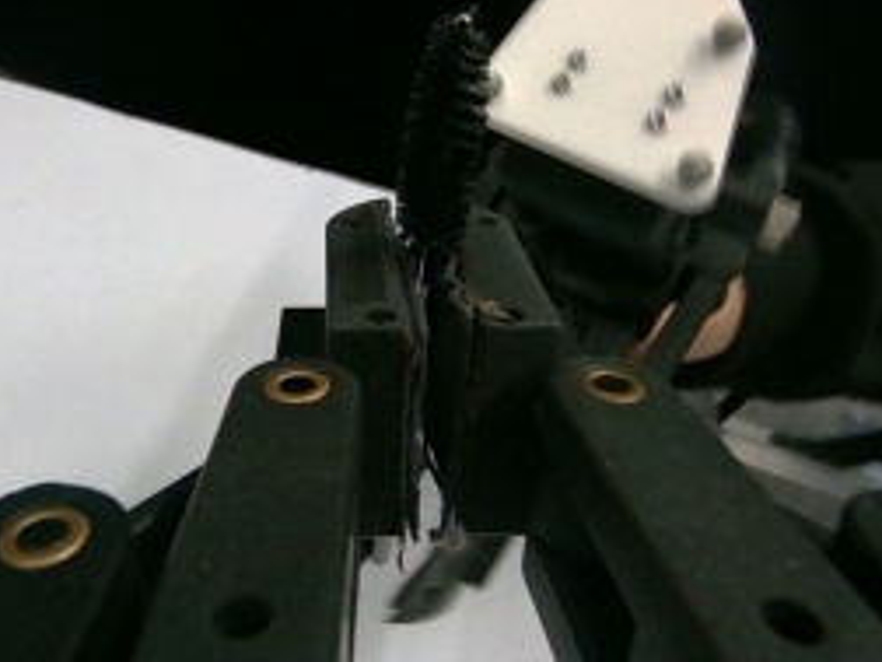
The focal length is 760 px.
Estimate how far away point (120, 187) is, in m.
0.435
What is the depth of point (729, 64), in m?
0.143
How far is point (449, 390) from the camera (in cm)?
8.4
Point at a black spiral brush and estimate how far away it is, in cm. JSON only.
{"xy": [446, 131], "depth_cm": 8.8}
